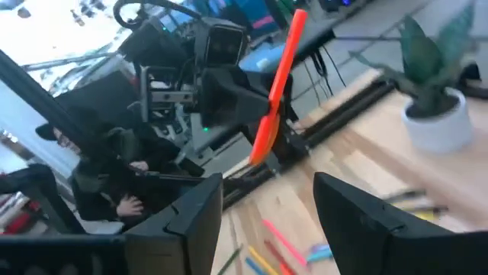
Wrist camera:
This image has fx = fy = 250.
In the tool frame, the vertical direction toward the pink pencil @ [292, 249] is down.
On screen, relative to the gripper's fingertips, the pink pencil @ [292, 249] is lower.
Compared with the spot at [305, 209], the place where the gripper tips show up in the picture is higher.
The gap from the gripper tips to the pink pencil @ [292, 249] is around 17 in.
